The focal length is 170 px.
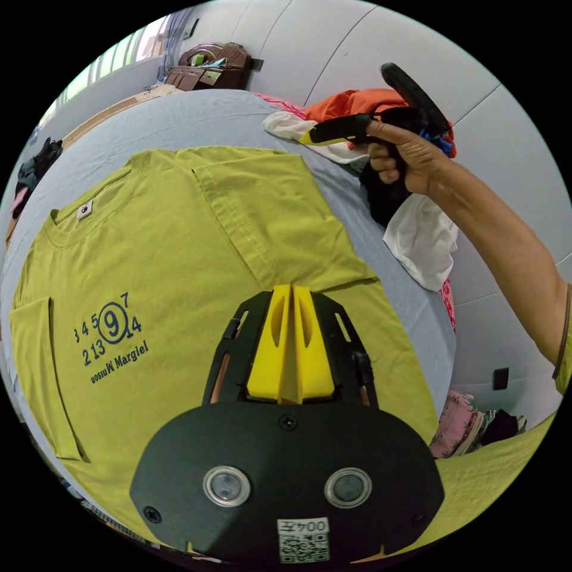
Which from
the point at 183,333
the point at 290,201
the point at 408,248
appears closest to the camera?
the point at 183,333

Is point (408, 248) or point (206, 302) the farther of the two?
point (408, 248)

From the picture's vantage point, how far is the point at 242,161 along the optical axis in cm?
24.5

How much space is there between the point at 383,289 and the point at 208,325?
0.283 meters

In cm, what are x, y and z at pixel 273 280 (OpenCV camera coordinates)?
(-2.0, -1.4, 20.6)

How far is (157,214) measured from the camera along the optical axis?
0.176 m

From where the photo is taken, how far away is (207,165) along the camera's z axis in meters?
0.219

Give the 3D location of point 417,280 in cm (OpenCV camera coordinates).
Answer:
(30.8, -2.6, 33.0)

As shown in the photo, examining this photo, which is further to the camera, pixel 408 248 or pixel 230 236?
pixel 408 248

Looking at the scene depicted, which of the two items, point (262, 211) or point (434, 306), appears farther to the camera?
point (434, 306)

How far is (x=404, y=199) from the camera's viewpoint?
0.937 feet

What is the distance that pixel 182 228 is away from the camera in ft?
0.610

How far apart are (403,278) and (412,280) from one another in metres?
0.038

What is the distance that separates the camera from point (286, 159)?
279mm

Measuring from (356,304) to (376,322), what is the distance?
0.052 m

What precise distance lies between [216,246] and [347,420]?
21.4cm

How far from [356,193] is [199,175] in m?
0.337

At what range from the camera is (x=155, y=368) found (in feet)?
0.448

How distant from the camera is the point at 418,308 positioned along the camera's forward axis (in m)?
0.311

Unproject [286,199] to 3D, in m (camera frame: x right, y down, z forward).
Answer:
(-0.005, -0.150, 0.249)

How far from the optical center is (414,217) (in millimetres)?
285

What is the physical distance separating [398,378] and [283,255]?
0.289 m

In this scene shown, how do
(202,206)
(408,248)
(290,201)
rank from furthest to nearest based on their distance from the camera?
1. (408,248)
2. (290,201)
3. (202,206)
